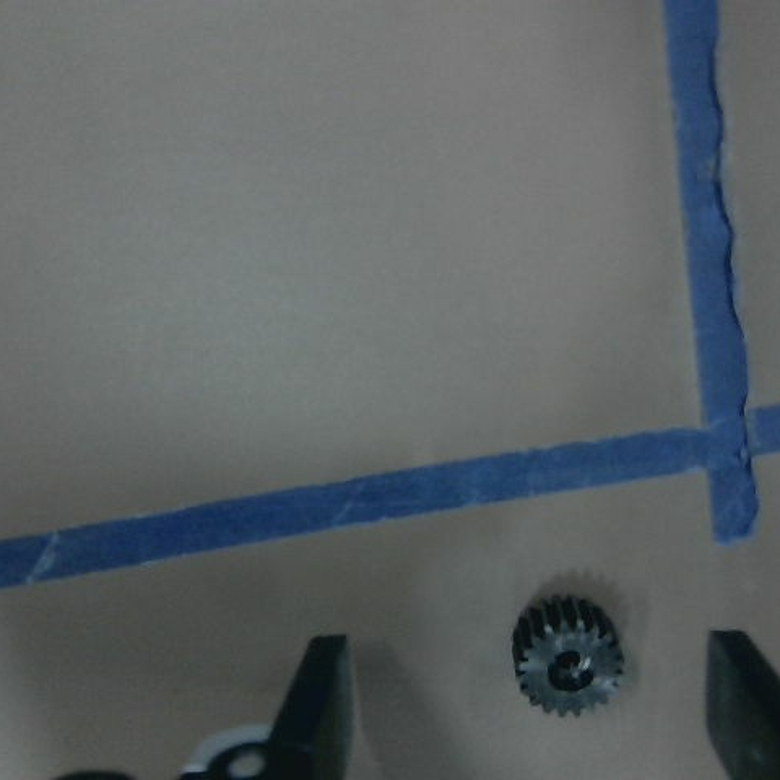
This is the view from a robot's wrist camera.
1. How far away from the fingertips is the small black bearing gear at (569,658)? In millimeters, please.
10
